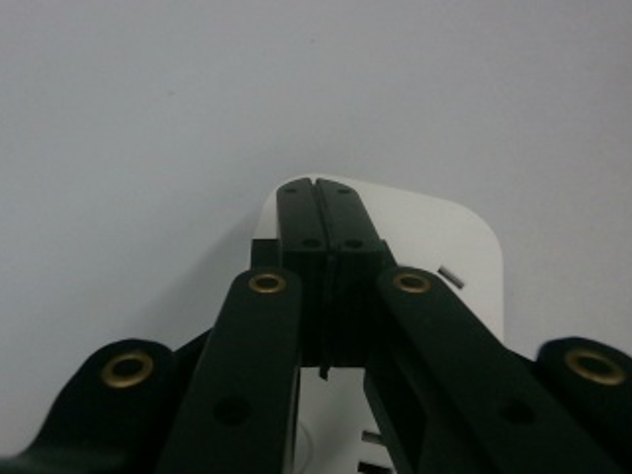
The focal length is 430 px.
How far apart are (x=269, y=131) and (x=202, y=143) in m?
0.03

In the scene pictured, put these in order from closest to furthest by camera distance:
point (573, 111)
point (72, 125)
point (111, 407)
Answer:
point (111, 407)
point (72, 125)
point (573, 111)

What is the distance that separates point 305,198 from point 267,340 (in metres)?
0.05

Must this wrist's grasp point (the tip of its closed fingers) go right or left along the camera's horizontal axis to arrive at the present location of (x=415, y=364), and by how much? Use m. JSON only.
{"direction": "right", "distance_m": 0.018}

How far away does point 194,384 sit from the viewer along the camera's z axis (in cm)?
5.4

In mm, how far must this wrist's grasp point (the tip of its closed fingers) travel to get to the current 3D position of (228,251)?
48

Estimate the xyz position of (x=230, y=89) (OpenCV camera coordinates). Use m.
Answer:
(-0.037, -0.063, 0.180)

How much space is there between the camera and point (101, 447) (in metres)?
0.05

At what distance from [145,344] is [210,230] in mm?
88

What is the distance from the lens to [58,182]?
15.2cm

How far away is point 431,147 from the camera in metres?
0.18

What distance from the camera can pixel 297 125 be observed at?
0.576ft

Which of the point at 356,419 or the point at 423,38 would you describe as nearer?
the point at 356,419

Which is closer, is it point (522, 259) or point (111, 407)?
point (111, 407)

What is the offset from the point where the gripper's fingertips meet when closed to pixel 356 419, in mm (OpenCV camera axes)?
(12, 42, -19)

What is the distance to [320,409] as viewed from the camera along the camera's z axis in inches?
3.47

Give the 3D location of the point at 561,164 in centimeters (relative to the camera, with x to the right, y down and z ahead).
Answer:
(9.9, -2.9, 18.2)

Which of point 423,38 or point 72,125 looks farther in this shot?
point 423,38

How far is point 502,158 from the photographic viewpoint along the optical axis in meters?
0.18

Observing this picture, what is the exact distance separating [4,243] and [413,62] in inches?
7.19

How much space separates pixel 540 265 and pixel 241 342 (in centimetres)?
13.4

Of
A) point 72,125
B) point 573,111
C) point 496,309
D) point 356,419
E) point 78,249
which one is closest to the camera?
point 356,419

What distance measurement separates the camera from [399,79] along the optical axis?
193mm

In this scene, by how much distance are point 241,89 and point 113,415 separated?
155mm

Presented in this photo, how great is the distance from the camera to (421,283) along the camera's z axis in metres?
0.08

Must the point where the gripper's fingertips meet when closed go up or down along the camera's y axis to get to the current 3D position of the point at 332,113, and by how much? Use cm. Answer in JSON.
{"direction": "up", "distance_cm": 4.7}

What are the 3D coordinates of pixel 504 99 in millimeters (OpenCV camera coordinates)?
(82, -60, 195)
